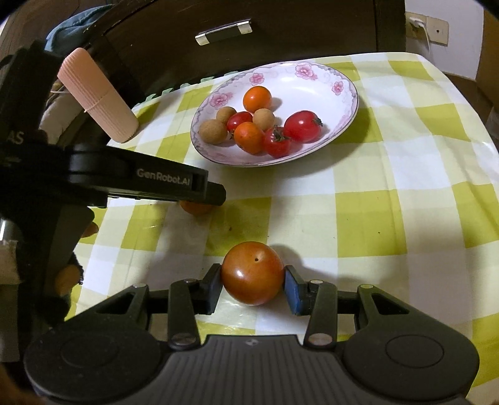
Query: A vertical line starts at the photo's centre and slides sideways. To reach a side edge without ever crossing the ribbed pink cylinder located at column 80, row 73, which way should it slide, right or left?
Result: right
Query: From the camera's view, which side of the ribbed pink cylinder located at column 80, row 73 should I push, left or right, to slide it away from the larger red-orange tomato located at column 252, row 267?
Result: right
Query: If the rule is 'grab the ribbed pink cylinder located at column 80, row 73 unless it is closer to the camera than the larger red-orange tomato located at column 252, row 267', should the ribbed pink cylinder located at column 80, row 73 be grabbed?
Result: yes
